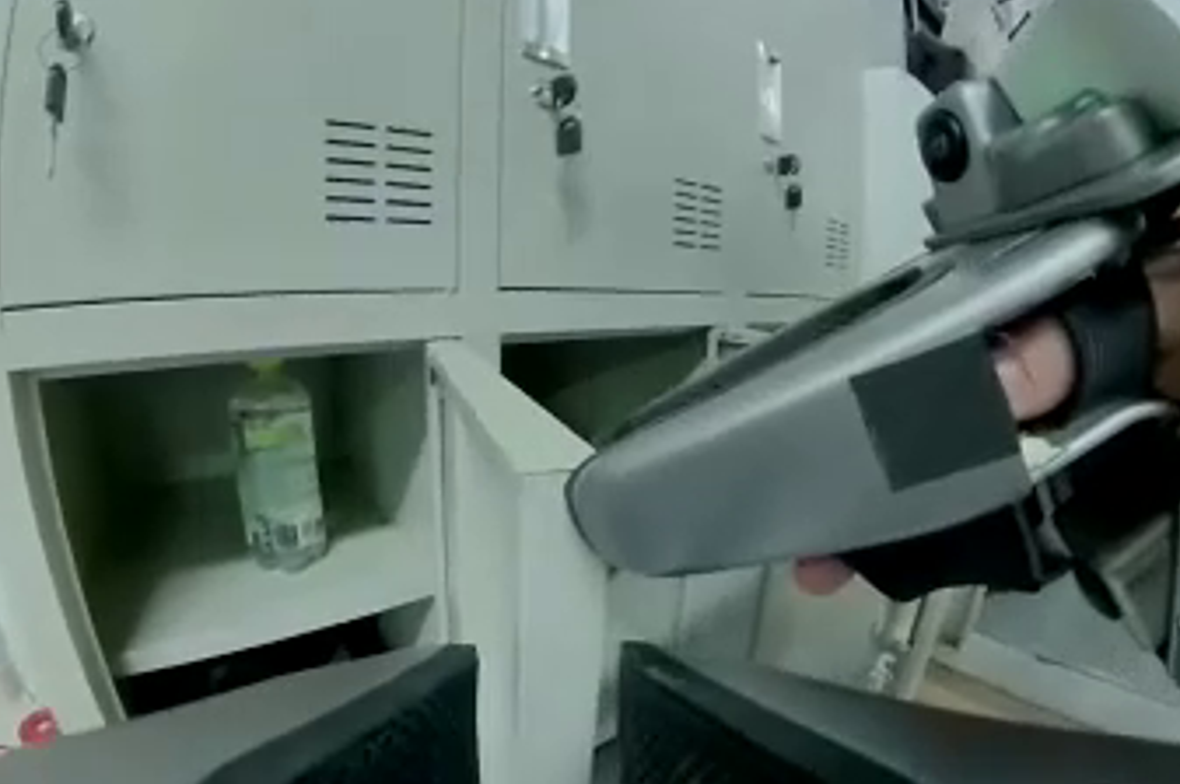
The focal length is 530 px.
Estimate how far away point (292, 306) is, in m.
0.286
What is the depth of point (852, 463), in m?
0.081
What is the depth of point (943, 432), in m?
0.074
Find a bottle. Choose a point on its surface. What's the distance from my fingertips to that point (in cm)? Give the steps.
Where the fingertips would meet: pixel (593, 636), depth ~ 11.0 cm
Bottle: pixel (271, 470), depth ~ 41.1 cm
Ahead = object depth - fingertip depth = 41.1 - 11.0 = 30.1 cm
Right of the fingertips ~ -24.8 cm
Down from the fingertips ~ 1.3 cm
Total distance = sqrt(ahead**2 + right**2 + down**2) = sqrt(30.1**2 + (-24.8)**2 + 1.3**2) = 39.0 cm
